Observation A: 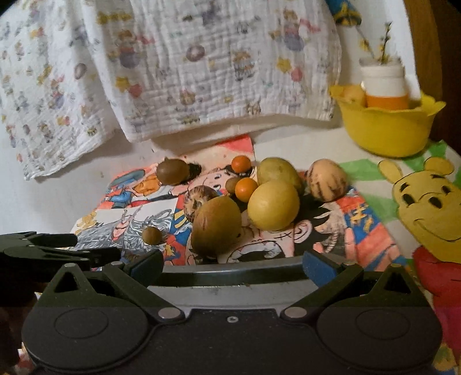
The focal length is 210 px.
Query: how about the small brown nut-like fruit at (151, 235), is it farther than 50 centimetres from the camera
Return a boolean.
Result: false
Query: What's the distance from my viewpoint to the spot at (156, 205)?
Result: The spot at (156, 205) sits 36.5 centimetres from the camera.
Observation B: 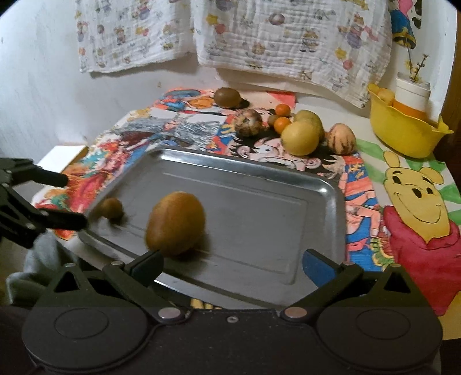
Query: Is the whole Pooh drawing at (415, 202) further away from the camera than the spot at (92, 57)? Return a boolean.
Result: false
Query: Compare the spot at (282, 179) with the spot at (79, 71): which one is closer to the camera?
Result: Checking the spot at (282, 179) against the spot at (79, 71), the one with less depth is the spot at (282, 179).
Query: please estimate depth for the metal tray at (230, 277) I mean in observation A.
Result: The distance between the camera and the metal tray at (230, 277) comes out to 20.6 centimetres.
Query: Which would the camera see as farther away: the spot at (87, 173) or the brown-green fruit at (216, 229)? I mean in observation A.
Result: Of the two, the spot at (87, 173) and the brown-green fruit at (216, 229), the farther is the spot at (87, 173).
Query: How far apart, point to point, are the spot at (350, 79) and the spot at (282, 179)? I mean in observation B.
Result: The straight-line distance between the spot at (350, 79) and the spot at (282, 179) is 34.2 centimetres.
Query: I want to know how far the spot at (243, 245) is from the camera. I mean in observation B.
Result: The picture puts the spot at (243, 245) at a depth of 22.2 centimetres.
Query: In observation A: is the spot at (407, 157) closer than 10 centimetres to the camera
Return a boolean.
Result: false
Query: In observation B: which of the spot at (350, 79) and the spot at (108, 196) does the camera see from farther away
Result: Of the two, the spot at (350, 79) and the spot at (108, 196), the farther is the spot at (350, 79).
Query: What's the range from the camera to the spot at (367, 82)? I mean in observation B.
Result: The estimated depth of the spot at (367, 82) from the camera is 38.2 centimetres.
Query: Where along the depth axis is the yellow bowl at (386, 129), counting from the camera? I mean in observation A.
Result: The camera sees the yellow bowl at (386, 129) at a depth of 24.9 centimetres.
